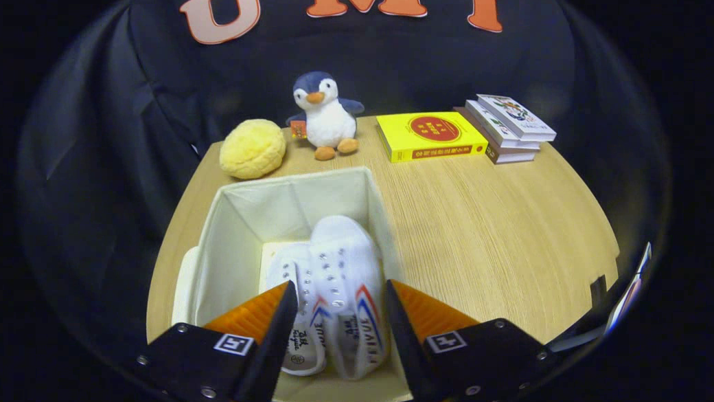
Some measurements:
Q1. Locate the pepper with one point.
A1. I don't see the pepper anywhere in the frame.

Q2. Locate an open box and estimate the distance from the camera (cm).
A2. (236, 220), 27.5cm

